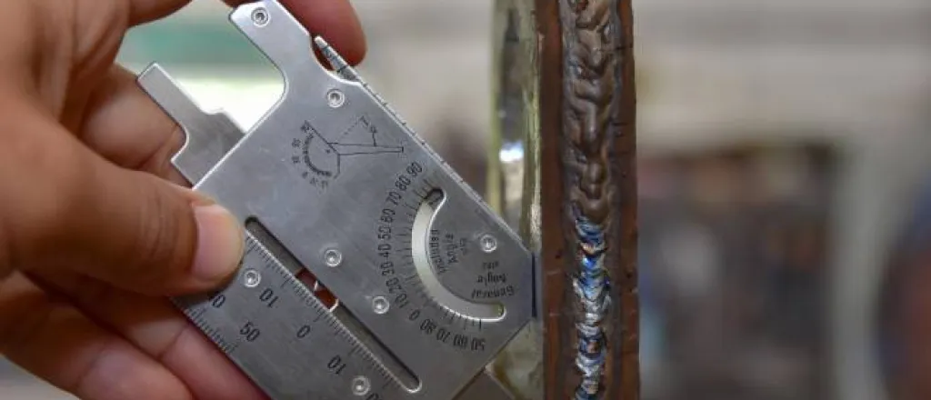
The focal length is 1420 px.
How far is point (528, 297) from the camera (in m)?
0.289
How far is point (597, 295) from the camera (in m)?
0.259
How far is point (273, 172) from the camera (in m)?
0.292
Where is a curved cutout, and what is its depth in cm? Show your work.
Position in the image: (430, 269)
Opposite edges: (417, 208), (469, 317)
Span in the image = √((469 − 417)² + (317 − 208)²) = 121 px
Physical span ≈ 2.5 cm
Depth = focal length × physical span ÷ span in the image = 1420 × 2.5 ÷ 121 = 29.3 cm
